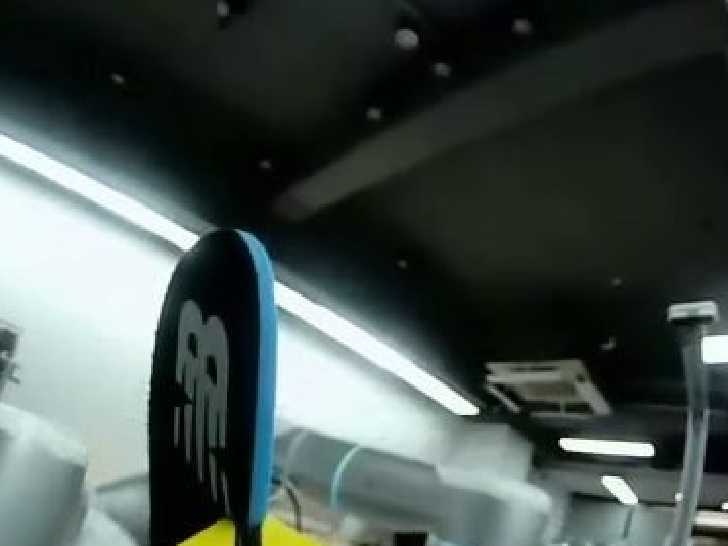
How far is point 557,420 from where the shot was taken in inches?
170.71

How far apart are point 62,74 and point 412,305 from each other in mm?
3685

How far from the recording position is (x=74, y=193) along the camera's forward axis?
2.70 metres

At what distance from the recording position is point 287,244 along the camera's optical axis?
3466 millimetres

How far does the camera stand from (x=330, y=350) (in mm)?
3934

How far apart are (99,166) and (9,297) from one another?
1.10 metres

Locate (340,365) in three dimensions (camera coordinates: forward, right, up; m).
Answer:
(3.961, -0.211, -0.852)

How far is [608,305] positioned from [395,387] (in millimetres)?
2310

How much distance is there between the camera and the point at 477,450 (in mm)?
4757

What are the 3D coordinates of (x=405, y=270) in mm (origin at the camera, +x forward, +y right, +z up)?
(4046, 394, 25)

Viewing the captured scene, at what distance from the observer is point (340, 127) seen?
103.25 inches

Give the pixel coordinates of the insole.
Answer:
(207, 391)

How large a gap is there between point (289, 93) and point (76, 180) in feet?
4.86

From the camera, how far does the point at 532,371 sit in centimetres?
344.2

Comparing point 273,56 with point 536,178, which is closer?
point 273,56

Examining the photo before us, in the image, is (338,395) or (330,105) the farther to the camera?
(338,395)

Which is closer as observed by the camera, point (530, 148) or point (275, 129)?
point (530, 148)

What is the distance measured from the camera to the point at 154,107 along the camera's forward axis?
107.58 inches
